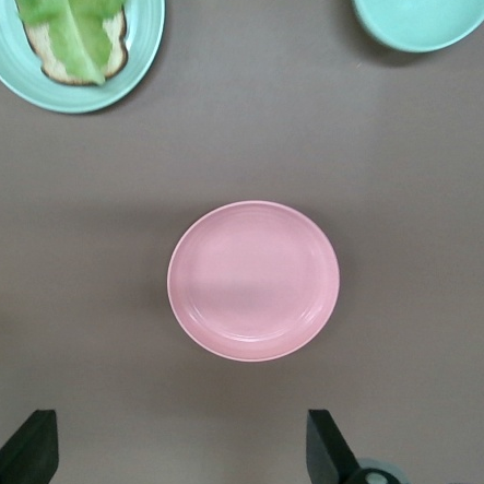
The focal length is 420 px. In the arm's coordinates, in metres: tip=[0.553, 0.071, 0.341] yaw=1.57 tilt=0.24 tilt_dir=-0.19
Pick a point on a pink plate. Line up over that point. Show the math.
Pink plate: at (254, 275)
Spot straight below the gripper: (213, 220)
Error right in the picture ≈ 0.047 m
Error up in the picture ≈ -0.071 m
Picture right, in the arm's axes = (cos(yaw), sin(yaw)) = (cos(1.57), sin(1.57)) = (0.001, 1.000)
Picture up, in the arm's axes = (-sin(yaw), cos(yaw)) = (-1.000, 0.001)
Move = error right × picture right + error up × picture up = 0.047 × (0.001, 1.000) + (-0.071) × (-1.000, 0.001) = (0.071, 0.047) m
Target = tip + move = (0.553, 0.071) + (0.071, 0.047) = (0.624, 0.118) m
Distance to move = √(0.071² + 0.047²) = 0.085 m
Lined up already (within 0.02 m)? 0.085 ≥ 0.02, so no
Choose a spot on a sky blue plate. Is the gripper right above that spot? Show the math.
Sky blue plate: at (411, 22)
Spot straight below the gripper: (213, 220)
Error right in the picture ≈ 0.200 m
Error up in the picture ≈ 0.198 m
Picture right, in the arm's axes = (cos(yaw), sin(yaw)) = (cos(1.57), sin(1.57)) = (0.001, 1.000)
Picture up, in the arm's axes = (-sin(yaw), cos(yaw)) = (-1.000, 0.001)
Move = error right × picture right + error up × picture up = 0.200 × (0.001, 1.000) + 0.198 × (-1.000, 0.001) = (-0.198, 0.200) m
Target = tip + move = (0.553, 0.071) + (-0.198, 0.200) = (0.355, 0.271) m
Distance to move = √((-0.198)² + 0.200²) = 0.281 m
Lined up (within 0.02 m)? 0.281 ≥ 0.02, so no
